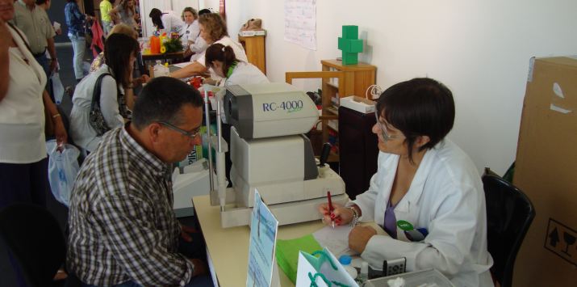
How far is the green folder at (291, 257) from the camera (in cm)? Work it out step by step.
Endpoints: (312, 233), (282, 271)
Real size ≈ 13.7 cm
Size in the image = √((312 − 282)² + (271 − 233)²) = 48 px
Focal length ≈ 430 px
Depth = focal length × real size / size in the image = 430 × 13.7 / 48 = 122.7 cm
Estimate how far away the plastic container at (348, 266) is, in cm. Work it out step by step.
Endpoints: (341, 255), (357, 277)
Real size ≈ 6.9 cm
Size in the image = √((357 − 341)² + (277 − 255)²) = 27 px
Depth = focal length × real size / size in the image = 430 × 6.9 / 27 = 109.9 cm
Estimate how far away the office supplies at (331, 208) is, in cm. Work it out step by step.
Endpoints: (327, 191), (334, 226)
Real size ≈ 11.8 cm
Size in the image = √((334 − 327)² + (226 − 191)²) = 36 px
Depth = focal length × real size / size in the image = 430 × 11.8 / 36 = 140.9 cm
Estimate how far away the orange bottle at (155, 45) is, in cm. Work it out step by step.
Endpoints: (154, 35), (155, 54)
Real size ≈ 23.6 cm
Size in the image = √((155 − 154)² + (54 − 35)²) = 19 px
Depth = focal length × real size / size in the image = 430 × 23.6 / 19 = 534.1 cm
